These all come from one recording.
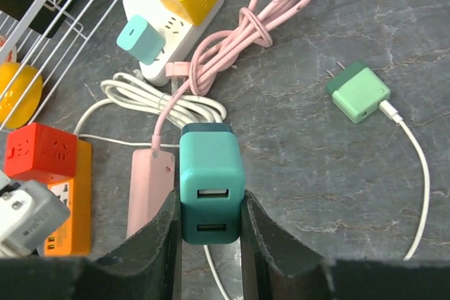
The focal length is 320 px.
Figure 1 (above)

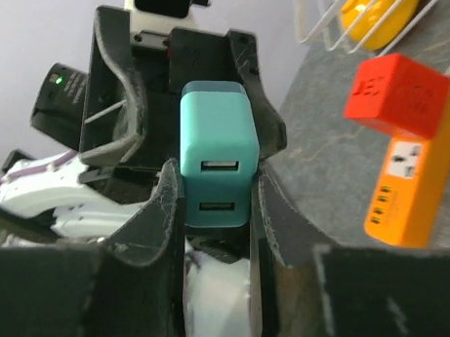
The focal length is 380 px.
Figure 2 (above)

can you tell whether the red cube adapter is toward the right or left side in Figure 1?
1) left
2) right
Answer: 1
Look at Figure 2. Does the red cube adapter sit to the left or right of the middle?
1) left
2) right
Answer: 2
